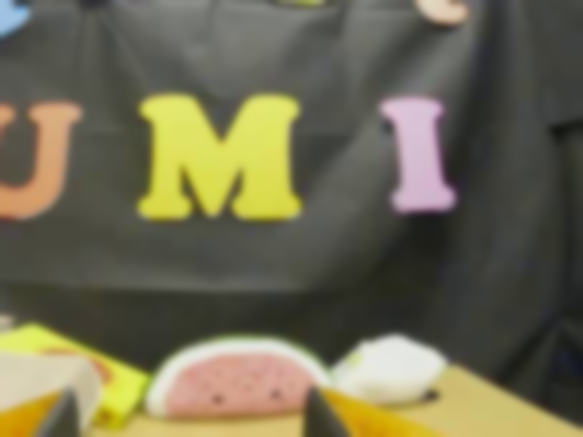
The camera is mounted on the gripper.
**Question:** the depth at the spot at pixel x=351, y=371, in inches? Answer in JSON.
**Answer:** {"value_in": 28.0}

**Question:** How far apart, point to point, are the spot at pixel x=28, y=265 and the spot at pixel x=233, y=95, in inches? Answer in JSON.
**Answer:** {"value_in": 25.9}

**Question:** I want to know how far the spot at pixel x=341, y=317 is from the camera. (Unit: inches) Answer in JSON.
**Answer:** {"value_in": 41.1}

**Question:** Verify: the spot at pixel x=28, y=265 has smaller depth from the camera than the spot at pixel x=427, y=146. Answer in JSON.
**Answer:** {"value": true}

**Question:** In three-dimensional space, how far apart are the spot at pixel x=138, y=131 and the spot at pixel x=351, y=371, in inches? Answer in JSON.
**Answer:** {"value_in": 29.3}

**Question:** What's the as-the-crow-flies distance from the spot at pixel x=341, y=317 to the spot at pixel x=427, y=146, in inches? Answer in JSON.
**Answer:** {"value_in": 20.1}

